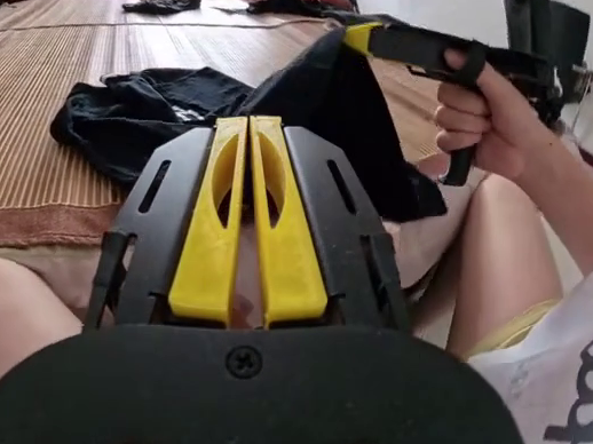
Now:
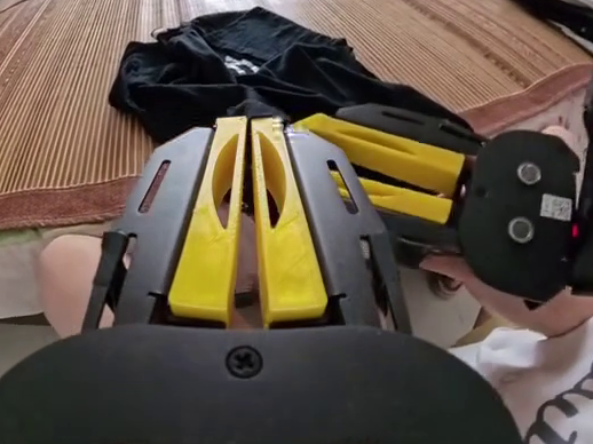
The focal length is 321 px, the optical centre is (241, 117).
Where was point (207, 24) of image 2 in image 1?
[157, 76]
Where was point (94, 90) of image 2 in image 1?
[35, 121]
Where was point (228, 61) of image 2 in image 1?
[175, 109]
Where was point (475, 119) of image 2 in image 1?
[421, 167]
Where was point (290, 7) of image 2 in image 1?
[238, 71]
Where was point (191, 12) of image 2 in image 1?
[142, 65]
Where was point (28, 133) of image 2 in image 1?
out of view
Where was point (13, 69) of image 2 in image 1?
out of view
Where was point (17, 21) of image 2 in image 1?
out of view
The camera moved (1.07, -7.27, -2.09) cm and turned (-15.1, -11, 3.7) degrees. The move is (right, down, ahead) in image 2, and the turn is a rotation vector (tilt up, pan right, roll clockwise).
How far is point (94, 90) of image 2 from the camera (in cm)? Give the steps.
In image 1: (35, 121)
Lens distortion: too large to triangulate
Estimated depth ≈ 67.3 cm
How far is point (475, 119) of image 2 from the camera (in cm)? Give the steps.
In image 1: (421, 167)
Lens distortion: too large to triangulate
Estimated depth ≈ 53.1 cm
